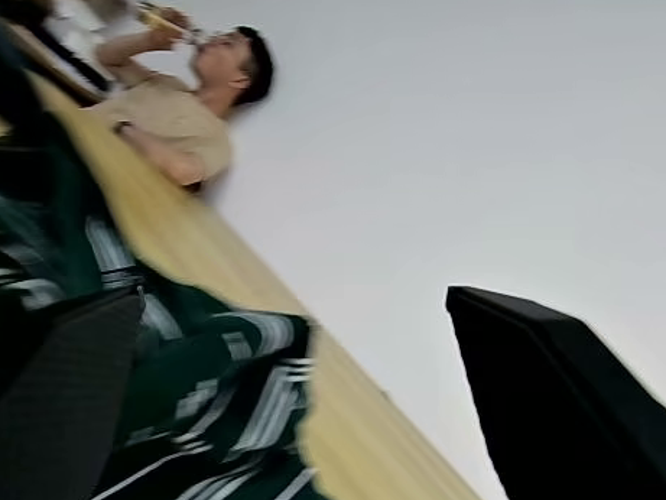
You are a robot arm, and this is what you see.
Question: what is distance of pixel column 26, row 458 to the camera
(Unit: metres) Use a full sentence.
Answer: From the viewpoint of this photo, pixel column 26, row 458 is 0.057 metres away.

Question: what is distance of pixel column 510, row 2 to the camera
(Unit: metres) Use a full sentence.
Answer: From the viewpoint of this photo, pixel column 510, row 2 is 0.886 metres away.

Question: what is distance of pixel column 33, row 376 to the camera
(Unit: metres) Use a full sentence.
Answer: From the viewpoint of this photo, pixel column 33, row 376 is 0.059 metres away.

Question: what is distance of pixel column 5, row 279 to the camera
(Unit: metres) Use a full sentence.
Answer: From the viewpoint of this photo, pixel column 5, row 279 is 0.200 metres away.

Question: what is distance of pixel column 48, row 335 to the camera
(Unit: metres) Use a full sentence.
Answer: From the viewpoint of this photo, pixel column 48, row 335 is 0.063 metres away.

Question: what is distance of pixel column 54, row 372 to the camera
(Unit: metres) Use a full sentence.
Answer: From the viewpoint of this photo, pixel column 54, row 372 is 0.064 metres away.

